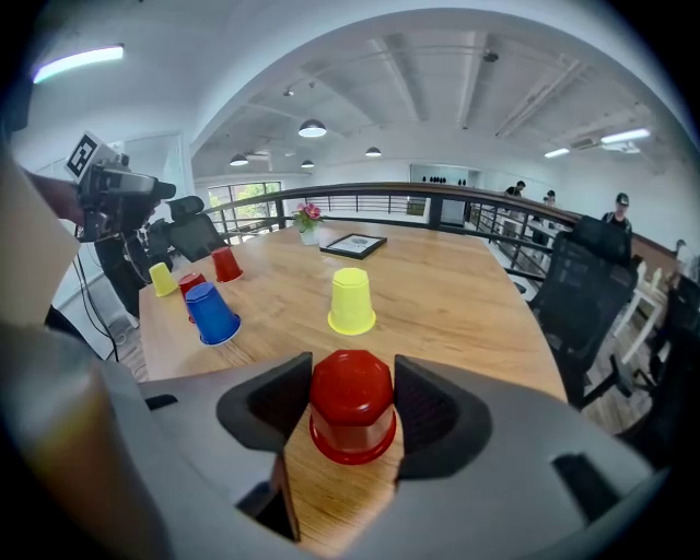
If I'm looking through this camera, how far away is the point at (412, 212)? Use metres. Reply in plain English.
Roughly 5.41 m from the viewpoint.

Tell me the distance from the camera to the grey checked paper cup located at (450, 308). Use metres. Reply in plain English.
There isn't a grey checked paper cup in this view.

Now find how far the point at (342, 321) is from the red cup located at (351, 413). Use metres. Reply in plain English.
Best guess: 0.15 m.

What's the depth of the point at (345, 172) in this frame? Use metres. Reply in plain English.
Maybe 5.63 m.

